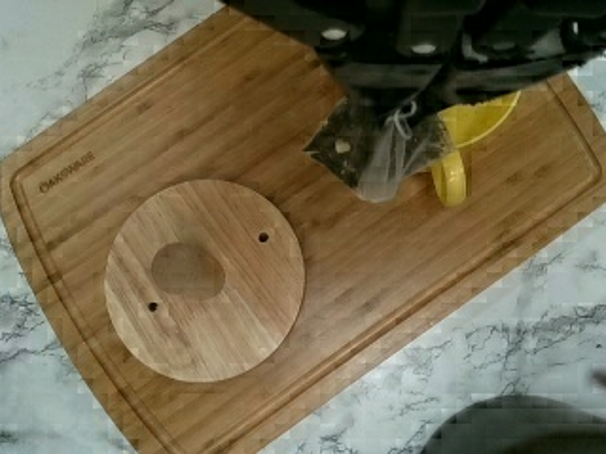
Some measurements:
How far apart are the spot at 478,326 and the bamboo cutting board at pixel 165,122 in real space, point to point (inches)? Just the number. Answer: 11.1
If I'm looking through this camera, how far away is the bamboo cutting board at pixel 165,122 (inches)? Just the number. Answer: 17.9
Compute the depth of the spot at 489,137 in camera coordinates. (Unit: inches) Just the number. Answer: 17.2
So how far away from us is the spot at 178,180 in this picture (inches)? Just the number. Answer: 17.6
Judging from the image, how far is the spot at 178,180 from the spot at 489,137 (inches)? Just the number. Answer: 9.3
